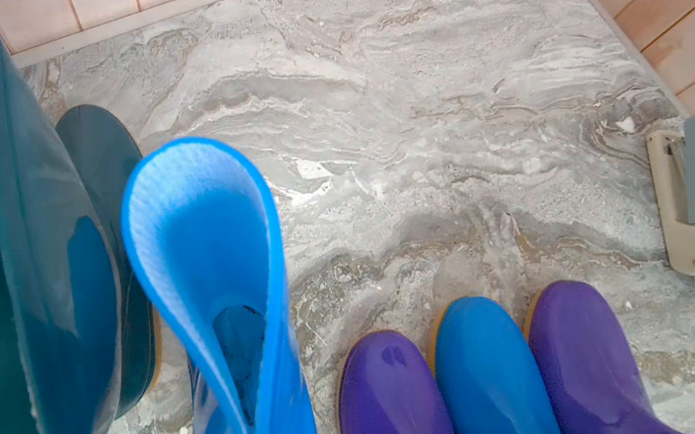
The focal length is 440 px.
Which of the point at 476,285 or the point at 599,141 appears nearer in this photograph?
the point at 476,285

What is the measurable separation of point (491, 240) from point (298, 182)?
0.642 ft

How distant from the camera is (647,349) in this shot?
1.551ft

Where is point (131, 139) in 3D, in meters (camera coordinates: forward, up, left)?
(0.361, 0.065, 0.193)

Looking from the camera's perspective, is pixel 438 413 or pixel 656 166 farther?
pixel 656 166

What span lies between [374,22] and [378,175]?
17.6 cm

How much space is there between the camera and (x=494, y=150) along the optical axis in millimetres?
498

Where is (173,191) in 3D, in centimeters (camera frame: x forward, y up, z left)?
(9.8, 0.5, 4.1)

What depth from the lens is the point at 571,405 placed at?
1.263 feet

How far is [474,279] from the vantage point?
445 mm

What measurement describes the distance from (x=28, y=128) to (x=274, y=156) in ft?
0.972

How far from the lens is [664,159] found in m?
0.534

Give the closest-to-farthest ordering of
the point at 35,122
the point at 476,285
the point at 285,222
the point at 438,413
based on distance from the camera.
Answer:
1. the point at 35,122
2. the point at 438,413
3. the point at 285,222
4. the point at 476,285

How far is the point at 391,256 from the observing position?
42.9 cm

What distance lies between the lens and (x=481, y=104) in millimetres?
512

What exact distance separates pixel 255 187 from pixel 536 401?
1.109ft

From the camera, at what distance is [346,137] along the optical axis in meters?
0.455

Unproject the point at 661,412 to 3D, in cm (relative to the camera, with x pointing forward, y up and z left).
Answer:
(45.6, -16.5, -27.3)

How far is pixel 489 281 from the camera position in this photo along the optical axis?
0.449 metres

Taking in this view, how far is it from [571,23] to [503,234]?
27.8 centimetres

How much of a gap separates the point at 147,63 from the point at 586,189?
0.470 meters

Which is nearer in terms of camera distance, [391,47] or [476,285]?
[476,285]

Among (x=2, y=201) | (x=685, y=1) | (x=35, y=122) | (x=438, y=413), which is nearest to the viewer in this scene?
(x=2, y=201)
